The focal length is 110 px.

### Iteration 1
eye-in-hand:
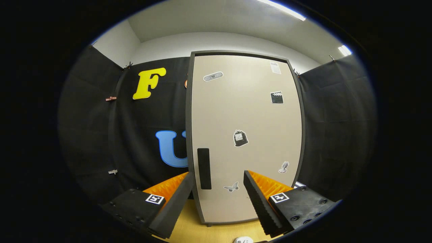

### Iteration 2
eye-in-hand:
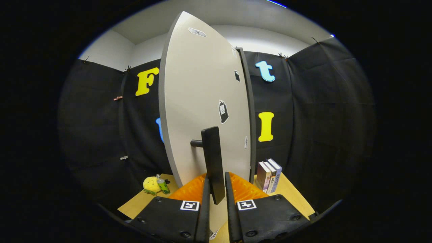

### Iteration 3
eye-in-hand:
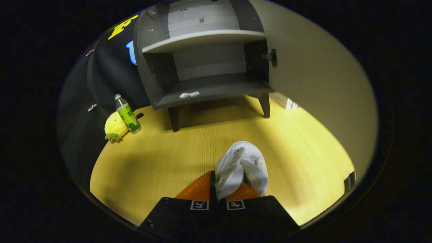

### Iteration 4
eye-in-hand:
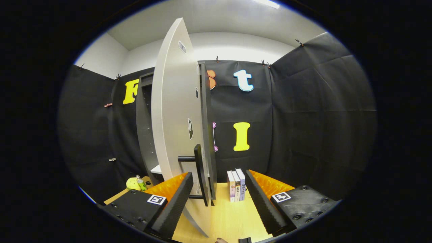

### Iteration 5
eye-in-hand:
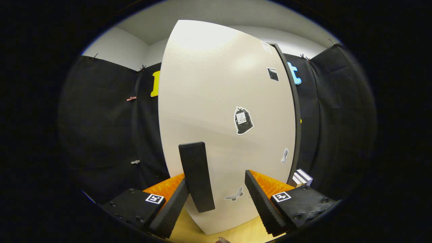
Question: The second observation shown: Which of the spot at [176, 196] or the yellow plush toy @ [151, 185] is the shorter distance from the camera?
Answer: The spot at [176, 196] is closer to the camera.

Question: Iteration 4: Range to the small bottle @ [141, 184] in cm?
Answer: Looks like 52.2 cm.

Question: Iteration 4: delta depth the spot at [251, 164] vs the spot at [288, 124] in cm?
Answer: by 21.1 cm

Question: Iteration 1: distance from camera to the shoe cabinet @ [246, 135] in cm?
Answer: Maybe 26.4 cm.

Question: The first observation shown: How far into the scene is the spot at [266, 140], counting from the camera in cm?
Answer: The camera is 26.3 cm from the spot at [266, 140].

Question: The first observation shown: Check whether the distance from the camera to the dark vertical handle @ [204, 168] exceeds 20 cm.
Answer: Yep

